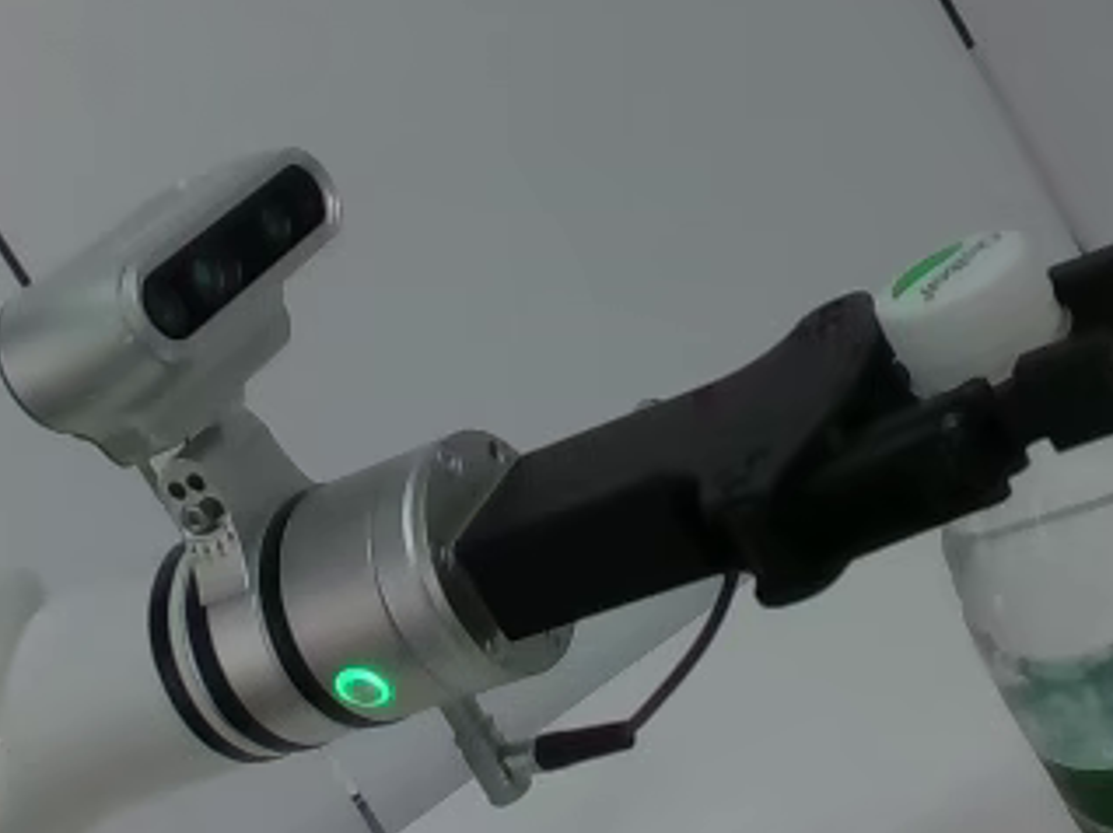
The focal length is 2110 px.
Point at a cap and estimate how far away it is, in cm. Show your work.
Location: (971, 306)
Opposite edges: (894, 351), (1044, 276)
Size in pixels = √((1044 - 894)² + (351 - 276)²) = 168 px
Physical size ≈ 3.2 cm
Distance = focal length × physical size / size in pixels = 2110 × 3.2 / 168 = 40.2 cm
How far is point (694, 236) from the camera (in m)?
0.923
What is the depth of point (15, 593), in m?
0.544
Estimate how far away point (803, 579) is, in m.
0.423
